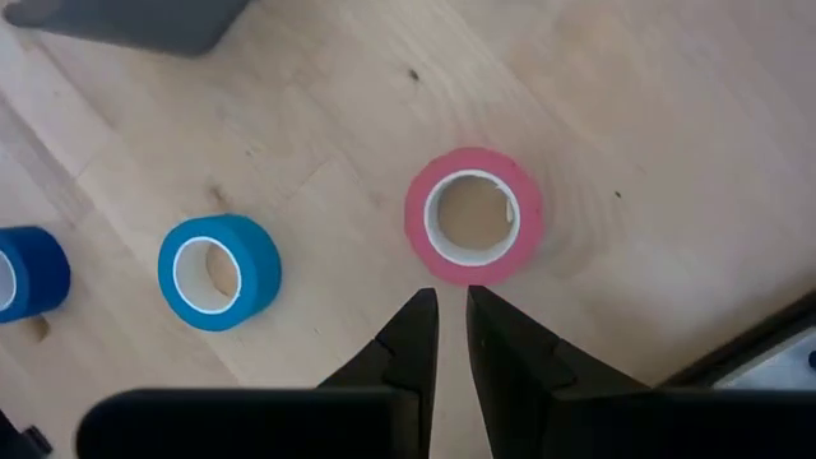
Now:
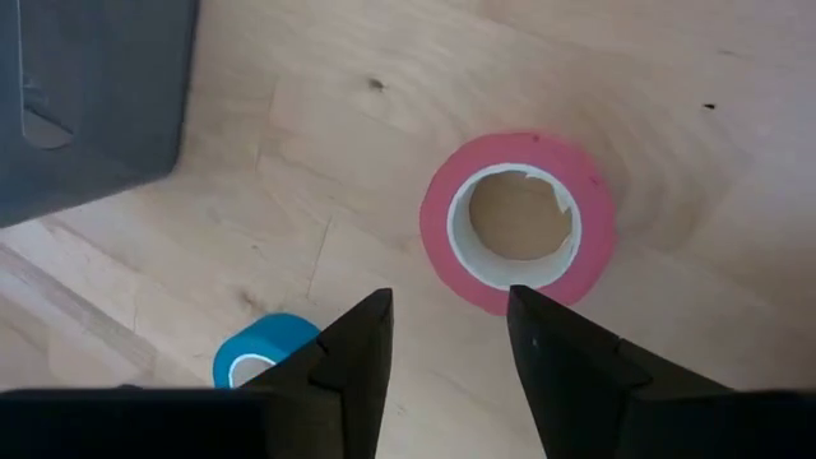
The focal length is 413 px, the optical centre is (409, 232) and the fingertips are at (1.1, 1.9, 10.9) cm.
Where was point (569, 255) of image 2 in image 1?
[496, 254]
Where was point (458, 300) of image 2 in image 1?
[412, 259]
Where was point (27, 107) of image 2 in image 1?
out of view
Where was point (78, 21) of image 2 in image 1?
out of view
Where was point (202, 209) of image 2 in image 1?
[210, 101]
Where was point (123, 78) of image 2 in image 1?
out of view
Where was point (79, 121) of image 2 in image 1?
out of view
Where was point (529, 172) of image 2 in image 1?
[499, 185]
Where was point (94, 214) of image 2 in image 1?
[89, 56]
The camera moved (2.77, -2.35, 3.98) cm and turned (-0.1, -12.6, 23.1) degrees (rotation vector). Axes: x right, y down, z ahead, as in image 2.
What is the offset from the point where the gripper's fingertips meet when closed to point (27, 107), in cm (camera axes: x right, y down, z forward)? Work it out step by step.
Same point in image 1: out of view, so can't triangulate
Depth ≈ 13.4 cm
Right of the camera ≈ -12.6 cm
Down from the camera ≈ -4.1 cm
Offset = (right, down, depth) − fingertips = (-12.6, -4.1, 13.4) − (1.1, 1.9, 10.9) = (-13.7, -6.0, 2.5) cm
Would the fingertips close on that exact spot? no
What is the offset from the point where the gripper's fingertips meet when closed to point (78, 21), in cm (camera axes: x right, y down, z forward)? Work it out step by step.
Same point in image 1: out of view, so can't triangulate
Depth ≈ 13.8 cm
Right of the camera ≈ -11.2 cm
Down from the camera ≈ -7.2 cm
Offset = (right, down, depth) − fingertips = (-11.2, -7.2, 13.8) − (1.1, 1.9, 10.9) = (-12.3, -9.1, 2.9) cm
Would the fingertips close on that exact spot? no
